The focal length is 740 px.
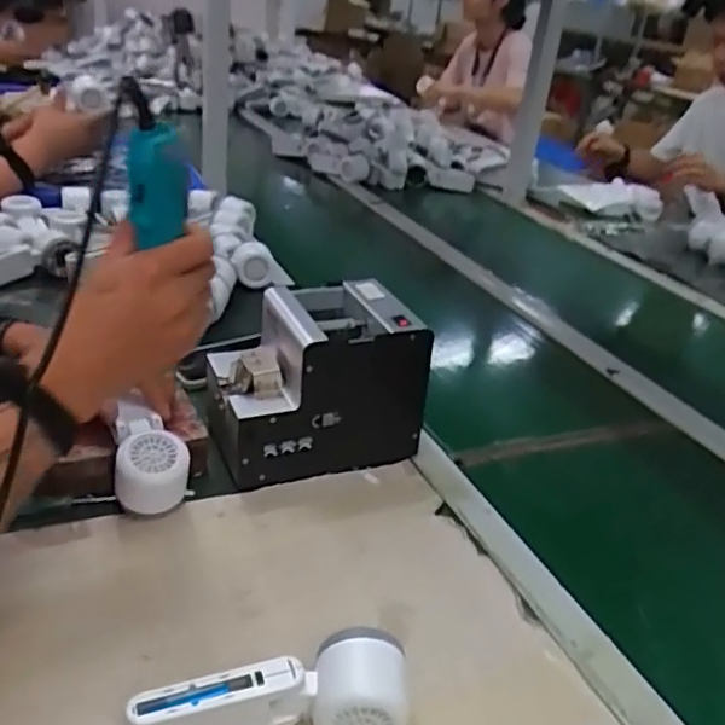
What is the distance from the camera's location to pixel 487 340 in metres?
2.131

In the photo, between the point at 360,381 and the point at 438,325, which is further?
the point at 438,325

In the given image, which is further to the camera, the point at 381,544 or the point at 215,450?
the point at 215,450

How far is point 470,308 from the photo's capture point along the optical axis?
206.6 cm

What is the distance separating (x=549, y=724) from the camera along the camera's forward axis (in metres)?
0.488

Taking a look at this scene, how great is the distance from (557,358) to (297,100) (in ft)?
3.348

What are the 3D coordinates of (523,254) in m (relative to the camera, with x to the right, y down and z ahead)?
(0.389, -0.261, 1.781)

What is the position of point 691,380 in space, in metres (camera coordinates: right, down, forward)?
(0.612, 0.033, 1.374)

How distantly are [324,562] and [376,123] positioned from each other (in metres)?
1.328

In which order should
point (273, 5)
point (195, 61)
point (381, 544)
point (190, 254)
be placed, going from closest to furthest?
point (190, 254)
point (381, 544)
point (195, 61)
point (273, 5)

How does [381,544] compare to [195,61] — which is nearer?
[381,544]

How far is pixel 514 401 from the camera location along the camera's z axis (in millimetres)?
2217

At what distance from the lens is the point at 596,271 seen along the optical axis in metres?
1.678

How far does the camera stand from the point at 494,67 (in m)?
2.099

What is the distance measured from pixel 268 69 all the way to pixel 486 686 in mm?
2040

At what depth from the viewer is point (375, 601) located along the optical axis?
1.870 feet

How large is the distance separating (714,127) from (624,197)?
1.130ft

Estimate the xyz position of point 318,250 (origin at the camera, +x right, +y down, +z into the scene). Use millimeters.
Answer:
(-116, -294, 1942)

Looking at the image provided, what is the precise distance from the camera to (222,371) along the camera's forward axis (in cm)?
67.9

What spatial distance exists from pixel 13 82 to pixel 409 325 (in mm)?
1580

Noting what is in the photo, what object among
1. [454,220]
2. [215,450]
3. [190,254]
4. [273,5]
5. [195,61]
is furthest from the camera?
[273,5]

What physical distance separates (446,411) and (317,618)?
178.5cm

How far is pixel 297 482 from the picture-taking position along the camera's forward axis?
2.219ft
